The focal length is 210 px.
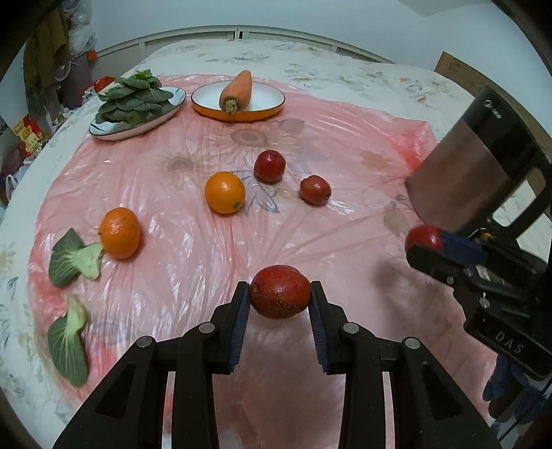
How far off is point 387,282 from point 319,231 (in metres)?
0.086

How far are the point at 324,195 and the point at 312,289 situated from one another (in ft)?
0.426

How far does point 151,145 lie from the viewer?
232mm

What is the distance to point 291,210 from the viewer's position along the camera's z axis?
0.216 metres

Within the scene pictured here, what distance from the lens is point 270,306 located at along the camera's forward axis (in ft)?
0.334

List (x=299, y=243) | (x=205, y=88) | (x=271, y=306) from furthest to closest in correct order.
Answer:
(x=205, y=88) → (x=299, y=243) → (x=271, y=306)

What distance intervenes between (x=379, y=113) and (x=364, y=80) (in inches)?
17.15

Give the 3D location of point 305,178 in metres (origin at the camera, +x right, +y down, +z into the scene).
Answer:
(0.031, -0.059, 0.223)

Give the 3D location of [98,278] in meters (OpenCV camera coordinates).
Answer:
(-0.163, 0.041, 0.138)

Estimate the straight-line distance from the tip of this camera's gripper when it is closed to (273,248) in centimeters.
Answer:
6.1

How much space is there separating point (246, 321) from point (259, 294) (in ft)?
0.052

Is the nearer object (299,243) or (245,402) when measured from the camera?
(245,402)

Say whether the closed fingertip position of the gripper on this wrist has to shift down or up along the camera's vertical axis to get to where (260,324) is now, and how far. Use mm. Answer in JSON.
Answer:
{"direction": "down", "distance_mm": 35}

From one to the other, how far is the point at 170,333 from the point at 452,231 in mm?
377

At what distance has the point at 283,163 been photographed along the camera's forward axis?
22.0 centimetres

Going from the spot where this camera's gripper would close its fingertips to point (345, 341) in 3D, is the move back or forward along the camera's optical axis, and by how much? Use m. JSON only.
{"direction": "back", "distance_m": 0.059}

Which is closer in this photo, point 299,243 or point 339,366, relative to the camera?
point 339,366

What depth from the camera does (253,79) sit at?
38.4cm

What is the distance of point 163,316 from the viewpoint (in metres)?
0.140

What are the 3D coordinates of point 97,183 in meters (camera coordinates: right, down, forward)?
(-0.217, -0.060, 0.183)

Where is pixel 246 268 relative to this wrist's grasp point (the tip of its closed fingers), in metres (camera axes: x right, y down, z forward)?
(-0.025, -0.005, 0.042)

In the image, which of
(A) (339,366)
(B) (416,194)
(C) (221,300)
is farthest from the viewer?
(B) (416,194)

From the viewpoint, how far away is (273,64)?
0.532m

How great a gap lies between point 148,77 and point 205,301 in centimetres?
34.5

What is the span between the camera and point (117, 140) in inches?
9.14

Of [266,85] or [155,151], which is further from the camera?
[266,85]

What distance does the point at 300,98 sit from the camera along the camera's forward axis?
0.371m
